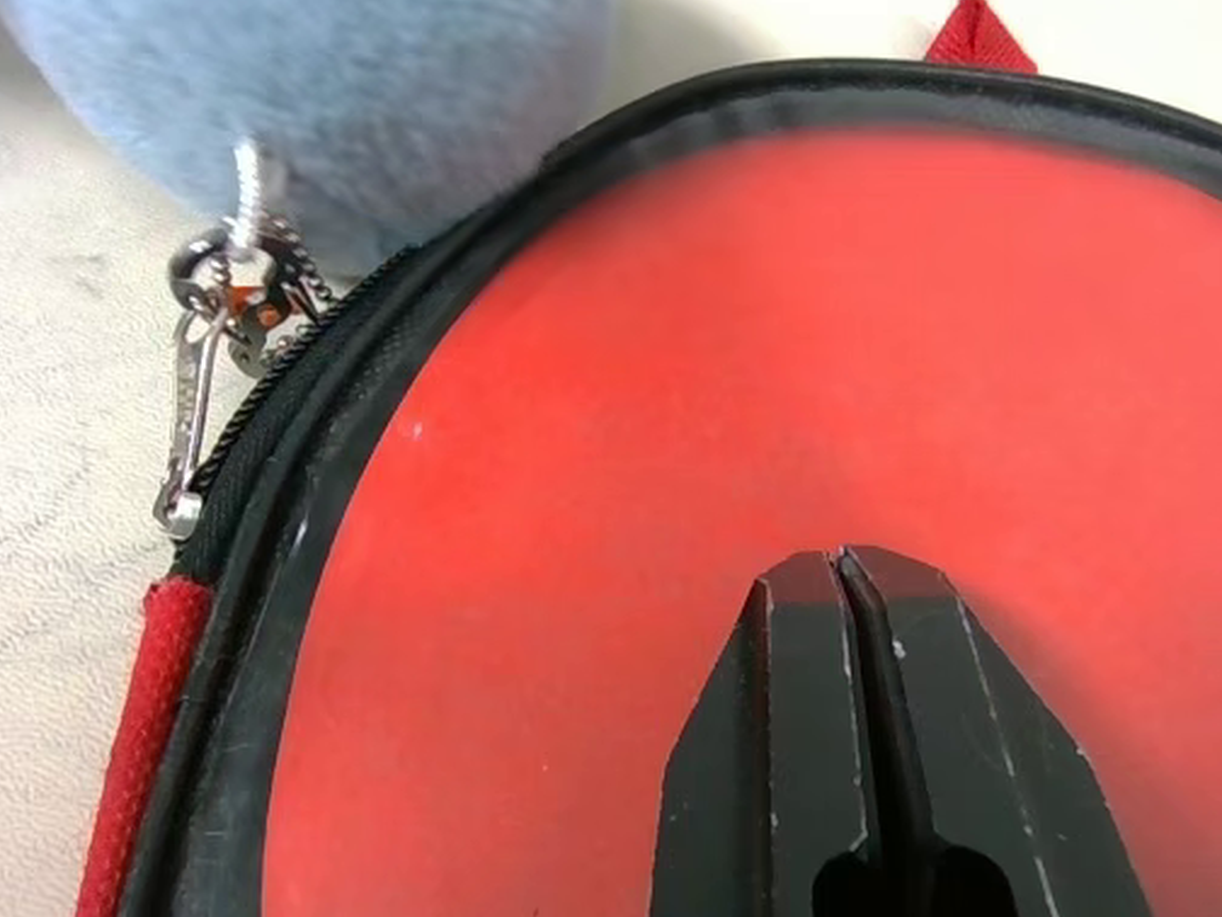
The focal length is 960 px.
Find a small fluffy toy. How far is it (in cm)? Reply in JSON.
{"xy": [406, 44], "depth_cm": 10.0}
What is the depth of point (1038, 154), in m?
0.135
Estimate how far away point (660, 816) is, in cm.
6.6
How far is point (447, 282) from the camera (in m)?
0.112
